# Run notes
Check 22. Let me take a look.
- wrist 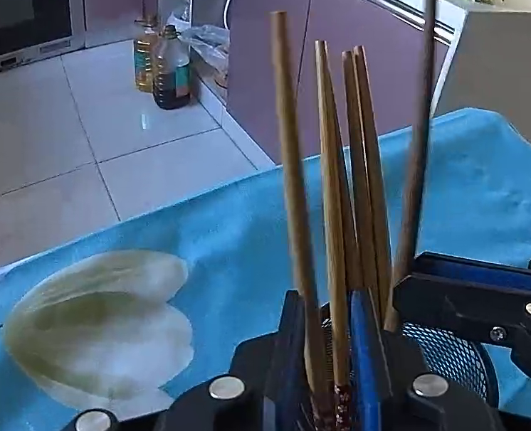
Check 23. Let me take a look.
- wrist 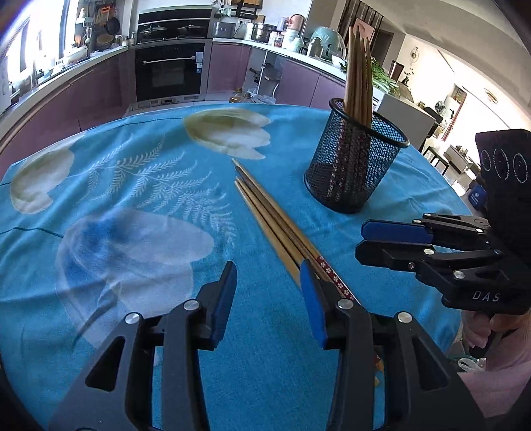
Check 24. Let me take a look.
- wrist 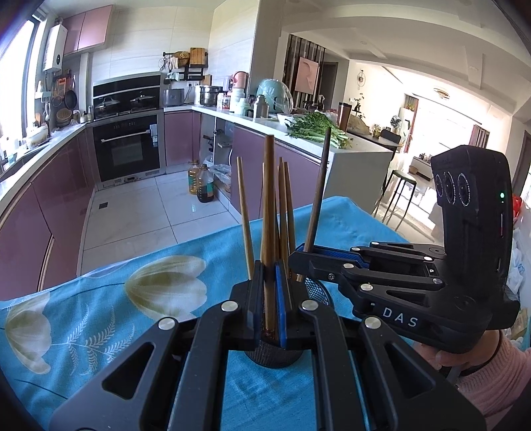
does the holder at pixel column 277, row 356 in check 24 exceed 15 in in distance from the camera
no
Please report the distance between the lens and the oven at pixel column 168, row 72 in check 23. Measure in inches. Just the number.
62.5
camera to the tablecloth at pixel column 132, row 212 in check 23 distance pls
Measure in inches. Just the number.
6.0
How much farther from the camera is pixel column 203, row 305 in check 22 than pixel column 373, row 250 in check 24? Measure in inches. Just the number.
4.8
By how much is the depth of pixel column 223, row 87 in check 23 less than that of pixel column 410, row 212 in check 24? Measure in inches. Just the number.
24.1
